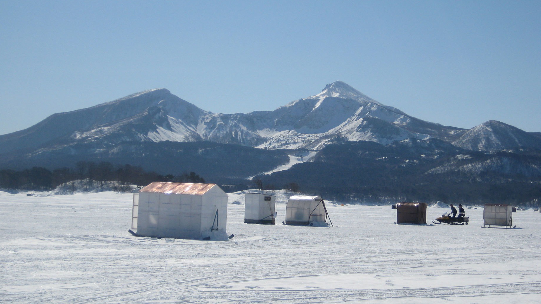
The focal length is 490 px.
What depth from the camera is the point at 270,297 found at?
11057 mm

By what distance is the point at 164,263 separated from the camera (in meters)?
15.4

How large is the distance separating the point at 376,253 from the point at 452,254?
123 inches

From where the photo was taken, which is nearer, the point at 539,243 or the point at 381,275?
the point at 381,275

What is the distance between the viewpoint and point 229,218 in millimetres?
42805

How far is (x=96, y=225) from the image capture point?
1131 inches

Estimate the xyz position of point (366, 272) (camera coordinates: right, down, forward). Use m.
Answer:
(2.90, 3.65, 14.90)

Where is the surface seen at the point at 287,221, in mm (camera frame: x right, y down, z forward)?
(1292, 5396, 38146)

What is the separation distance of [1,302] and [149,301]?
2.89 m

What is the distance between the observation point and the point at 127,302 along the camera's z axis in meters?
10.1

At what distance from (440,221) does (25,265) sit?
1434 inches

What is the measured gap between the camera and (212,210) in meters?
24.5

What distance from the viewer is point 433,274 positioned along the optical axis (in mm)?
14679

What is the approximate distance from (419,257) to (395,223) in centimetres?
2497

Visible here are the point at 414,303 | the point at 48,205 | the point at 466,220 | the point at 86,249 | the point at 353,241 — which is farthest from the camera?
the point at 48,205

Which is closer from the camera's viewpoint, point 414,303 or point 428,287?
point 414,303

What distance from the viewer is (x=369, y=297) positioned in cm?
1133

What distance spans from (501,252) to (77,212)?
3448cm

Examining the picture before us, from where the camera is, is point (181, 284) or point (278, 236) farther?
point (278, 236)

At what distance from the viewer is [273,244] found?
22.2 metres

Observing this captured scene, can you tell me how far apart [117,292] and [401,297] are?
6.47 m

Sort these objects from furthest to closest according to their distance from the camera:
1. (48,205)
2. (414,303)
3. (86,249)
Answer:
(48,205) > (86,249) > (414,303)

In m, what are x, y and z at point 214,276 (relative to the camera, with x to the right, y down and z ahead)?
(-1.53, 3.42, 13.56)
